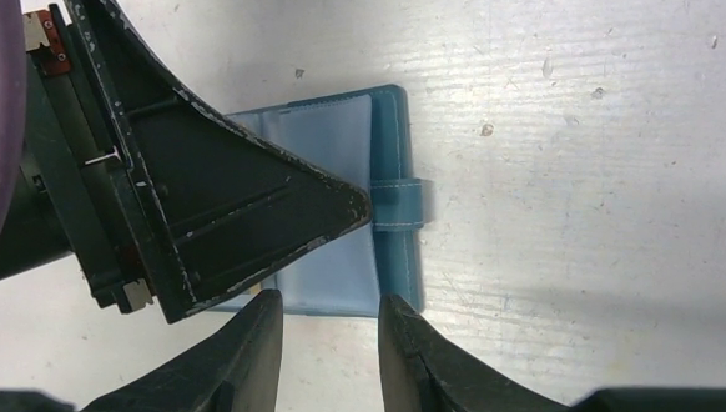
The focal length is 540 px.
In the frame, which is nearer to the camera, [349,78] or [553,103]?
[553,103]

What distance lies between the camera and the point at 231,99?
280 mm

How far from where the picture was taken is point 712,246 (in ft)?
0.646

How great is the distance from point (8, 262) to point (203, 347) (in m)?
0.102

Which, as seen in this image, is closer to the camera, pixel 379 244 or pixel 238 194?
pixel 238 194

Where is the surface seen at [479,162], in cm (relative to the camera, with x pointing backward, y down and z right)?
(-23.0, -1.8, 4.8)

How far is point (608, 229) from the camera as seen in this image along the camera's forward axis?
0.211 metres

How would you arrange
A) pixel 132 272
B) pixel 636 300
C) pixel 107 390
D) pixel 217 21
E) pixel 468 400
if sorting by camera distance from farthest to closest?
pixel 107 390 → pixel 217 21 → pixel 636 300 → pixel 132 272 → pixel 468 400

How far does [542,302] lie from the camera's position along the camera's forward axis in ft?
0.732

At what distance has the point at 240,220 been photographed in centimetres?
17.7

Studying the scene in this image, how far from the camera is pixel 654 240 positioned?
20.4 centimetres

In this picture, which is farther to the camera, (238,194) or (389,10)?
(389,10)

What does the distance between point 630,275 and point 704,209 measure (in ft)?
0.112

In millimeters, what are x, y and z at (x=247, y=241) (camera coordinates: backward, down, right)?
(-179, 12, -39)

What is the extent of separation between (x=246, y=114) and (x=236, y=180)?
0.329 ft

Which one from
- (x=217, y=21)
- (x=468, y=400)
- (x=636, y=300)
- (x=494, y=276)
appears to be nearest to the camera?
(x=468, y=400)

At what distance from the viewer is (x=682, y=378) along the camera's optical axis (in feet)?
0.667

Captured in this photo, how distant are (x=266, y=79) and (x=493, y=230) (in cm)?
13.2

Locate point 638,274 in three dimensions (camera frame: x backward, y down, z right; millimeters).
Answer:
(-208, 26, 104)

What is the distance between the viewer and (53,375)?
14.40 inches

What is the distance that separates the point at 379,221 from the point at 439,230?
27 millimetres

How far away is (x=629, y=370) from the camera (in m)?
0.211

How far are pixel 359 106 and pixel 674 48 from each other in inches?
4.68
